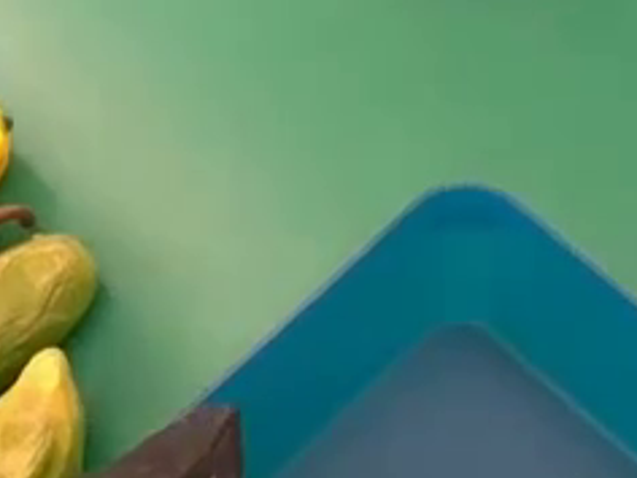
[INFO] the spot at (319, 171) depth from viewpoint (m): 0.335
[INFO] depth at the spot at (260, 187) (m): 0.333
[INFO] camera depth of the spot at (538, 198) (m): 0.319
[INFO] which nearer the spot at (44, 436) or the spot at (244, 187): spot at (44, 436)
[INFO] the spot at (279, 90) distance from viewpoint (m): 0.355
[INFO] the spot at (273, 171) camera distance (m): 0.337
